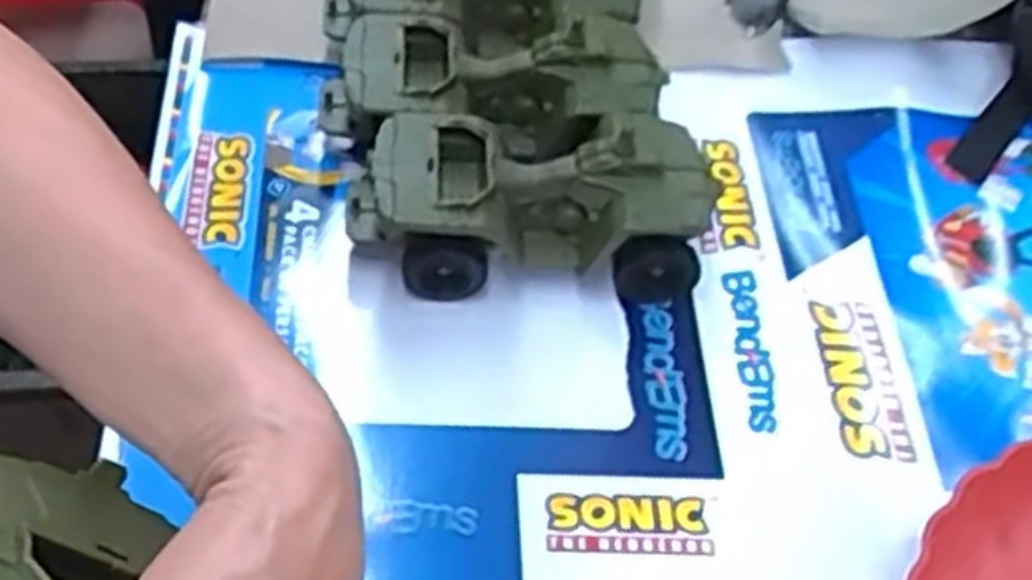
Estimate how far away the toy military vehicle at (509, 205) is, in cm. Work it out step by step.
Edges: (348, 201), (714, 203)
Actual size: about 19.5 cm
Size in pixels = sqrt((714 - 348)^2 + (203 - 201)^2) = 366 px
Focal length: about 1120 px
Distance from the camera = focal length * actual size / size in pixels = 1120 * 19.5 / 366 = 59.7 cm
